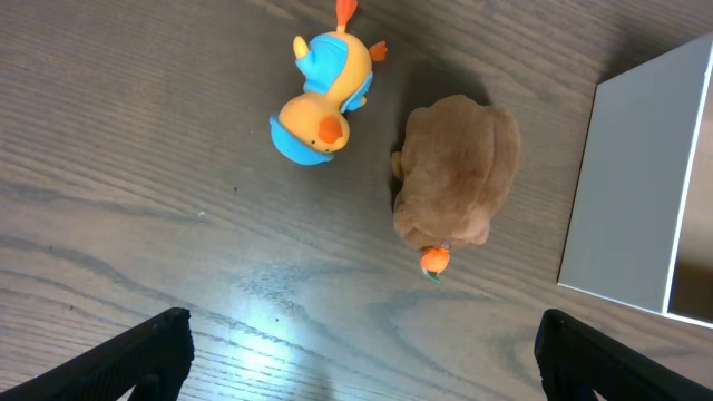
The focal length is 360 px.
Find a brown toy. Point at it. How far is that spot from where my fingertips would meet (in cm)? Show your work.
Where the fingertips would meet: pixel (355, 329), depth: about 9.5 cm
Brown toy: pixel (457, 160), depth: about 22.5 cm
Ahead = object depth - fingertip depth = 22.5 - 9.5 = 13.0 cm
Right of the fingertips: about 6.2 cm
Down from the fingertips: about -5.9 cm
Total distance = sqrt(ahead^2 + right^2 + down^2) = sqrt(13.0^2 + 6.2^2 + (-5.9)^2) = 15.6 cm
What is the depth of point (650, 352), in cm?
32.3
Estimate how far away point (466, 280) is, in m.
0.308
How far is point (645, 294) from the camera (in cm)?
22.9
